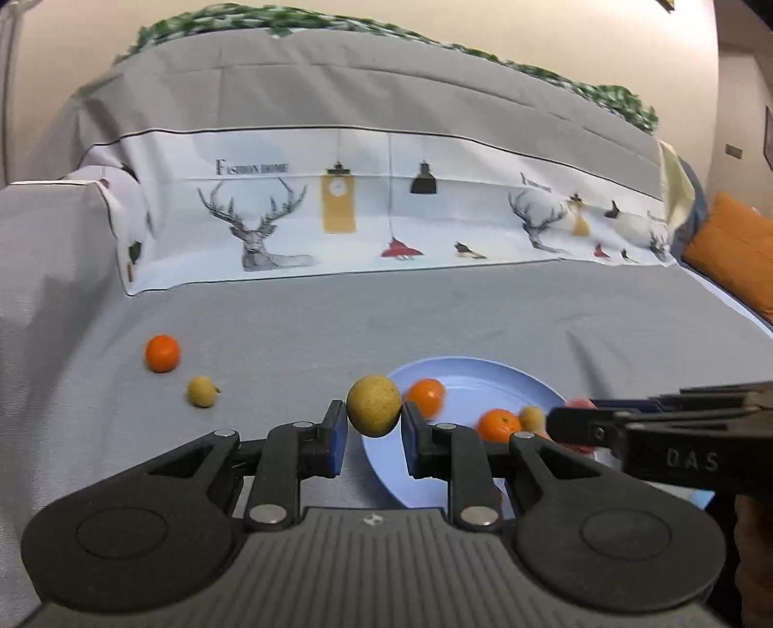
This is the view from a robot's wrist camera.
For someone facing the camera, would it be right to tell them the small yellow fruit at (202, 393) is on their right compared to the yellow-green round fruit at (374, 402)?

yes

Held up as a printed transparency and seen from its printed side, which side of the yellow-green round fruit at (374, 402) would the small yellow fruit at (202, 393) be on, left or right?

left

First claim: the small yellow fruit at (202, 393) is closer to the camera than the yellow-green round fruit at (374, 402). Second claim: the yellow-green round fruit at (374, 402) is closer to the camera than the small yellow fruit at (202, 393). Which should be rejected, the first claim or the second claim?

the first claim

